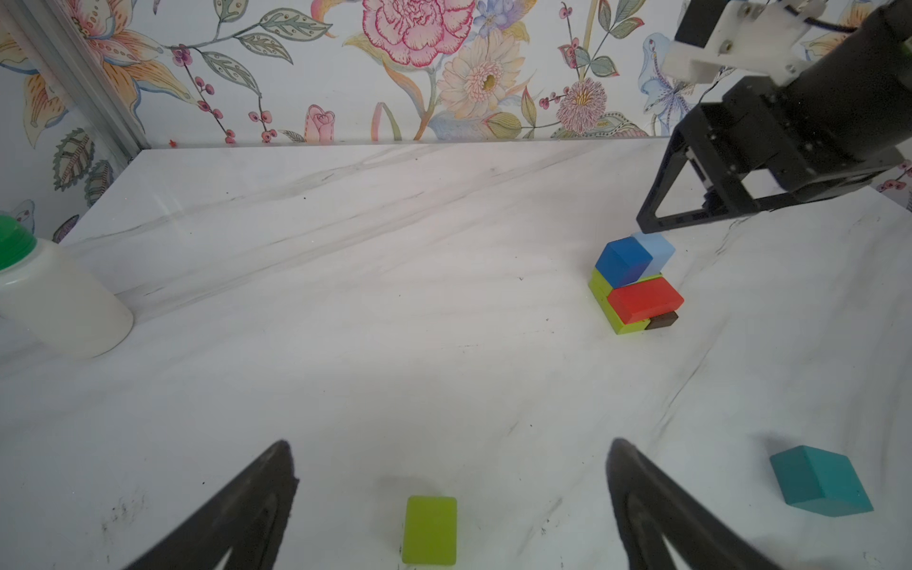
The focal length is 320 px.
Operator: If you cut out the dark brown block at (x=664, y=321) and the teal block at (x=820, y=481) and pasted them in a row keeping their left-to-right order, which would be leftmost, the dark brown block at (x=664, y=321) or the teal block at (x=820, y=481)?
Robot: the dark brown block
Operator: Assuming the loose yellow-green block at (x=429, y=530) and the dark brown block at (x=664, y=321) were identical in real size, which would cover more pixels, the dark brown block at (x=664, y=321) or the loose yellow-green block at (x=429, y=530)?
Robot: the loose yellow-green block
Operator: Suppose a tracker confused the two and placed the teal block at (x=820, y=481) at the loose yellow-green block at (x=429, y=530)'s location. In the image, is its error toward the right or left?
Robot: left
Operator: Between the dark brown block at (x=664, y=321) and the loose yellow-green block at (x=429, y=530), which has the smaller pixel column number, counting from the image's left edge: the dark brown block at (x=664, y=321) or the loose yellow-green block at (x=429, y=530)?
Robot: the loose yellow-green block
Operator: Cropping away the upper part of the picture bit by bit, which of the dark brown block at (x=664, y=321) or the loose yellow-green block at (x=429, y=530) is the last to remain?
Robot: the loose yellow-green block
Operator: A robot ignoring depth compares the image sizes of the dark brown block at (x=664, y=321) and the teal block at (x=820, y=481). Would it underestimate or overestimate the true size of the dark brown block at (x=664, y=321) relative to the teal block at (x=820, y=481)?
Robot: underestimate
